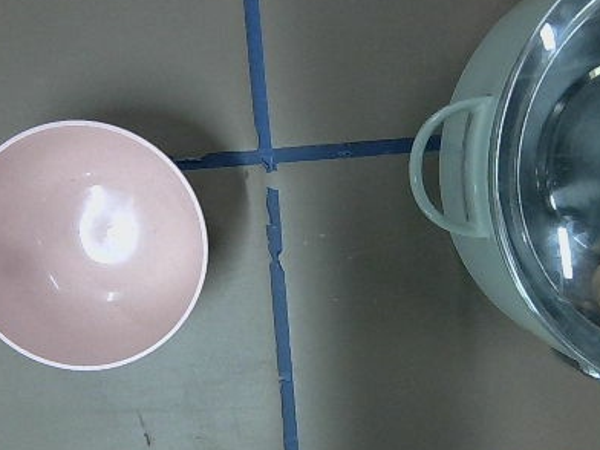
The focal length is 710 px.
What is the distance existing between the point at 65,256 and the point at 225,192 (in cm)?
11.6

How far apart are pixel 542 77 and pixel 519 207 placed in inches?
2.56

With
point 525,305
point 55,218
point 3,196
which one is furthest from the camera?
point 55,218

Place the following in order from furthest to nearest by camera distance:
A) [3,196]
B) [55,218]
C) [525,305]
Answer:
[55,218] → [3,196] → [525,305]

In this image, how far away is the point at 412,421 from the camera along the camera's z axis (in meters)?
0.499

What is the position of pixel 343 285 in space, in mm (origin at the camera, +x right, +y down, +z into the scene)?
(30, 42, 489)

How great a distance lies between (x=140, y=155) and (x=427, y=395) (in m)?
0.256

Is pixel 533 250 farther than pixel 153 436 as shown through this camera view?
No

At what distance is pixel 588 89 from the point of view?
0.430 metres

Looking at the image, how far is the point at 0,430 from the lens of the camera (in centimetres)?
50.3

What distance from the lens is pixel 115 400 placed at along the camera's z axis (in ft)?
1.639

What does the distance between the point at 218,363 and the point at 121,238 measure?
110mm

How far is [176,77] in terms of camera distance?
47.6 cm

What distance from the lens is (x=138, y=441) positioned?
50.3cm

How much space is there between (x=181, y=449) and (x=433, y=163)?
26.8cm

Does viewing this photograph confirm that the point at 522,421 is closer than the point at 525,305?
No

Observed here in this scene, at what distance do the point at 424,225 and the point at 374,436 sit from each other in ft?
0.508

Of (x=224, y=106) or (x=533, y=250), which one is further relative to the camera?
(x=224, y=106)

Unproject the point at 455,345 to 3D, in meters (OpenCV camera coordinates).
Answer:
(0.109, 0.084, 0.493)

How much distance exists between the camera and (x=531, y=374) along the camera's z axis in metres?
0.495

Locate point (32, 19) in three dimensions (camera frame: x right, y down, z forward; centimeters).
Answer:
(-17.5, -13.5, 47.3)

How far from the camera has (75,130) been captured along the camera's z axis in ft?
1.371

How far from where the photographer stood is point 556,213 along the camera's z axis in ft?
1.440
